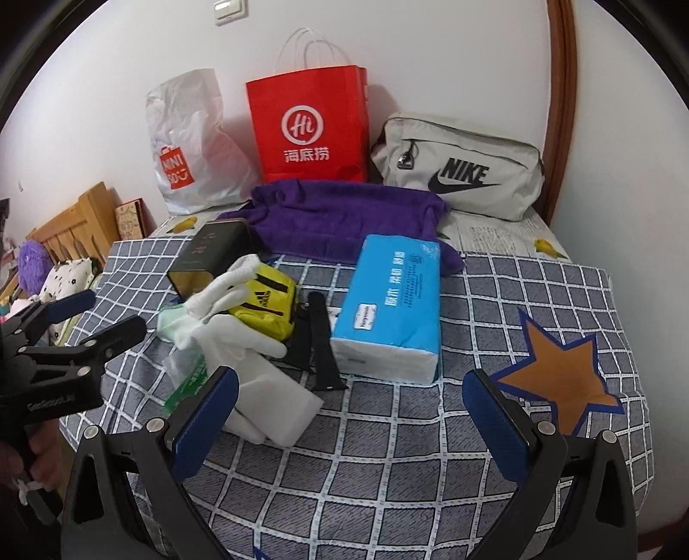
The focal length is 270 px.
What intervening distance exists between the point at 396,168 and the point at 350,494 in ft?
1.67

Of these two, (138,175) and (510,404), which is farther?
(138,175)

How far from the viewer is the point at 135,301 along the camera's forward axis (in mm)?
331

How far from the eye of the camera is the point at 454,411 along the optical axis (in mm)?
196

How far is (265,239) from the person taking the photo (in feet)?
1.23

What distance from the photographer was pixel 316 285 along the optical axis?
336 millimetres

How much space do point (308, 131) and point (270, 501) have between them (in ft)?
1.86

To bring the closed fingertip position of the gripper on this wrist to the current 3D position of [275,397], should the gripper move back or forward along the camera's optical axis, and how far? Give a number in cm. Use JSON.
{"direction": "forward", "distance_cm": 6.1}

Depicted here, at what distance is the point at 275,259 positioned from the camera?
37.6cm

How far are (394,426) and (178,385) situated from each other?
0.22m

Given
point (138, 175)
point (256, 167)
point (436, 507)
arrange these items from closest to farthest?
point (436, 507), point (256, 167), point (138, 175)

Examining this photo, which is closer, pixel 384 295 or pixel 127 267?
pixel 384 295

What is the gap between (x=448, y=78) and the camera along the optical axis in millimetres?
429

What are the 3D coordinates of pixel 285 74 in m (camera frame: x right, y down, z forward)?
(-0.123, -0.418, 0.368)

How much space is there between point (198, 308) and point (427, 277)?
0.22 m

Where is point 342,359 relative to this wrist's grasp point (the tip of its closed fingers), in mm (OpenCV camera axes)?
(-8, 21, 99)

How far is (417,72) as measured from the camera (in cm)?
43.1

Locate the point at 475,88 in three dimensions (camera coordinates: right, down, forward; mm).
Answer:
(294, -482, 433)

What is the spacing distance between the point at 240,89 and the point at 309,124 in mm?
263

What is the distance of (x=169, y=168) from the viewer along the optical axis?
1.406ft

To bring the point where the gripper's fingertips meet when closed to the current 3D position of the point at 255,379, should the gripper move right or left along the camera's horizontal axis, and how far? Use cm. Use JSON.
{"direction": "left", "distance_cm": 7.6}

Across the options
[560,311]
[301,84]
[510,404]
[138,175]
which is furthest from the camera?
[138,175]

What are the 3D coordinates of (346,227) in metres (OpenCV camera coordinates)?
(-0.007, -0.107, 0.421)

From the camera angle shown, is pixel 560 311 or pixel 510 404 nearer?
pixel 510 404

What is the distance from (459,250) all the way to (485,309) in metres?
0.13

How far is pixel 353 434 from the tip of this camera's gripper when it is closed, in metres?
0.11

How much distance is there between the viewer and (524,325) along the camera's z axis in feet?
0.89
